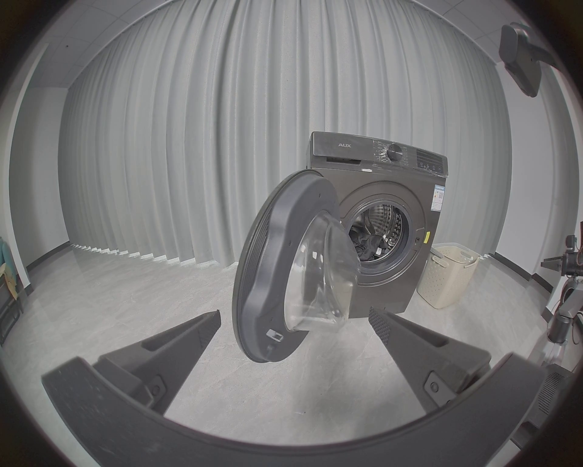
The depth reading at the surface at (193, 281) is 1005 millimeters.
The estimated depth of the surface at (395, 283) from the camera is 648 millimeters.
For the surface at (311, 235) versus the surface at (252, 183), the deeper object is the surface at (252, 183).
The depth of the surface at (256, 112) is 849 millimeters.
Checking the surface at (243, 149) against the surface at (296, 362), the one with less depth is the surface at (296, 362).
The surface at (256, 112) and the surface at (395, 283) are 1262 millimeters apart.
